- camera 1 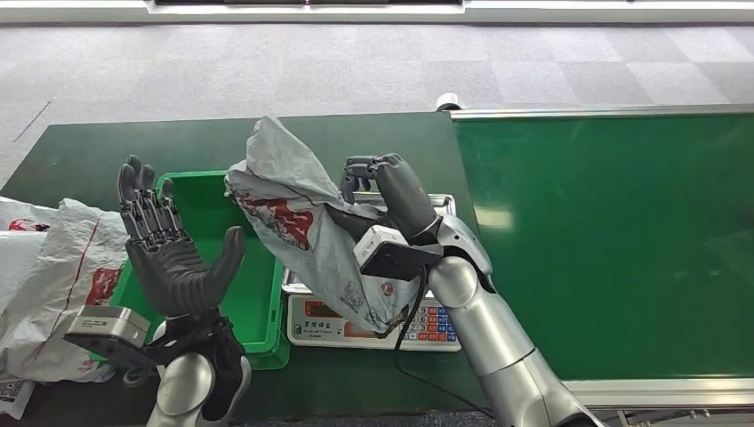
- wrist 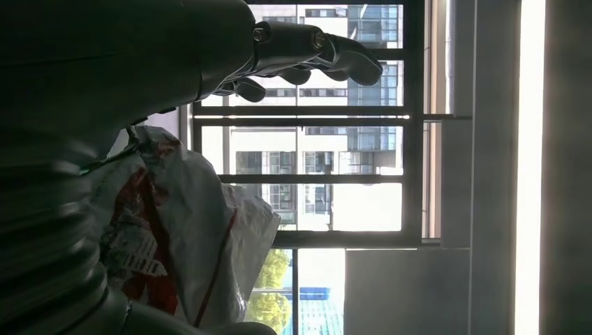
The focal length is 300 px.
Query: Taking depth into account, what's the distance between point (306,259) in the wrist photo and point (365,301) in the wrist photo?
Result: 0.73 m
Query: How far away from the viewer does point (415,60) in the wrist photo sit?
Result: 3.03 m
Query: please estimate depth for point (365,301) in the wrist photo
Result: 3.01 m
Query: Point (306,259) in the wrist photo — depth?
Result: 3.28 m
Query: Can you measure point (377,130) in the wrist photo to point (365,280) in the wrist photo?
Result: 1.54 m
